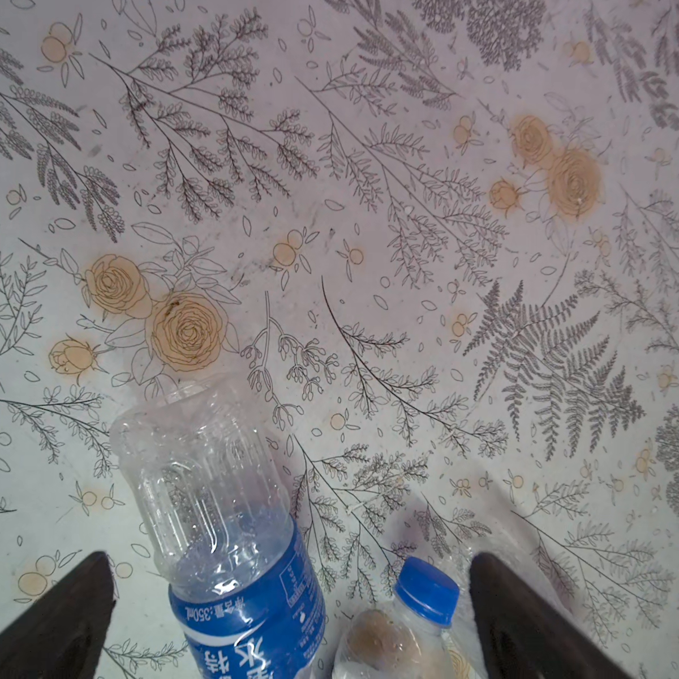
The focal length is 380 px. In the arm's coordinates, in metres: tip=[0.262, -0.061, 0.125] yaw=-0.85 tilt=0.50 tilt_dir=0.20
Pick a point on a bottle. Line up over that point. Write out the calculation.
Bottle: at (197, 468)
Going straight down, the gripper lands at: (240, 442)
Offset right in the image ≈ -0.022 m
Offset up in the image ≈ -0.011 m
Image right, in the arm's axes = (cos(yaw), sin(yaw)) = (cos(-0.85), sin(-0.85)) = (0.660, -0.751)
Image up, in the arm's axes = (-sin(yaw), cos(yaw)) = (0.751, 0.660)
Move = offset right · image right + offset up · image up = -0.022 · (0.660, -0.751) + (-0.011) · (0.751, 0.660) = (-0.023, 0.009) m
Goal = tip + move = (0.262, -0.061) + (-0.023, 0.009) = (0.239, -0.052) m
Length of the move = √((-0.023)² + 0.009²) = 0.025 m
Lined up before the move (within 0.02 m)? 0.025 ≥ 0.02, so no
